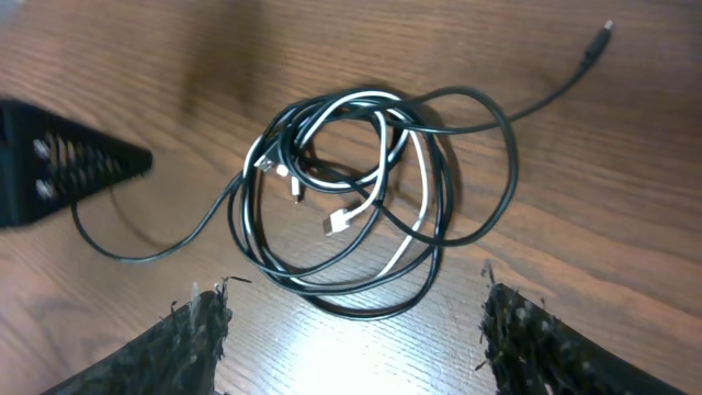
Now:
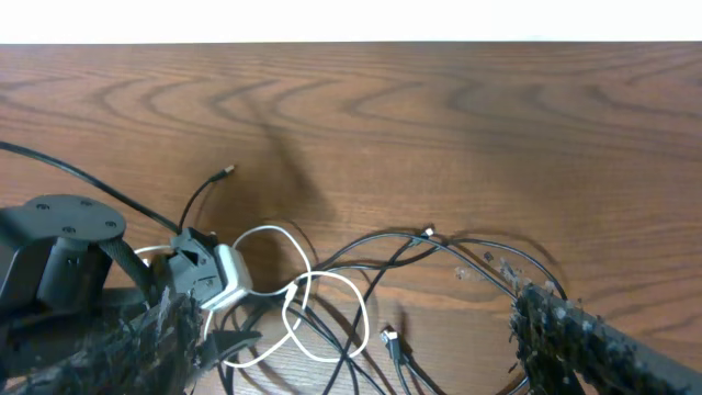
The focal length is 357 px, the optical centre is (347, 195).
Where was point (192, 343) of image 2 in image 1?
on the gripper
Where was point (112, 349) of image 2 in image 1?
on the gripper
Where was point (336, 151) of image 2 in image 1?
[551, 15]
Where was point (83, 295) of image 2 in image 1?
moved
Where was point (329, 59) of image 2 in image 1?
out of view
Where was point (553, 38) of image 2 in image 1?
out of view
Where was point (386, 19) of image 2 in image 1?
out of view
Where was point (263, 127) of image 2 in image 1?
out of view
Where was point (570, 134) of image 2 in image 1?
out of view
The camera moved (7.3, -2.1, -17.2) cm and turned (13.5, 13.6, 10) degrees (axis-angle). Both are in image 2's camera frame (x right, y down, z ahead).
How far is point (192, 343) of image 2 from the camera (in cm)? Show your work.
In image 1: it moves with the camera, so can't triangulate
Estimated depth ≈ 9.1 cm
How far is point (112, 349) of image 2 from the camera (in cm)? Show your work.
In image 1: it moves with the camera, so can't triangulate
Estimated depth ≈ 6.8 cm
